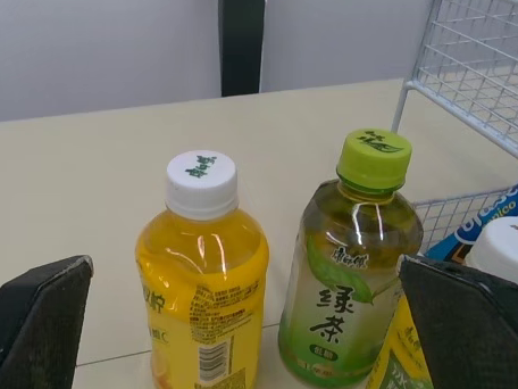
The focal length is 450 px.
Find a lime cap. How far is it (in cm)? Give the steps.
Pixel: (377, 155)
Opposite edges: (342, 151), (406, 167)
Size in pixels = sqrt((406 - 342)**2 + (167 - 151)**2) = 66 px
Actual size ~ 2.8 cm
Depth = focal length * actual size / size in pixels = 450 * 2.8 / 66 = 19.1 cm
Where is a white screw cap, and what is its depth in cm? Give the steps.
Pixel: (200, 175)
Opposite edges: (167, 185), (236, 185)
Size in pixels = 236 - 167 = 69 px
Actual size ~ 2.8 cm
Depth = focal length * actual size / size in pixels = 450 * 2.8 / 69 = 18.3 cm
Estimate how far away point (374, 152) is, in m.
0.194
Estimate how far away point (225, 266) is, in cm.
19.2
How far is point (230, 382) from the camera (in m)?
0.237
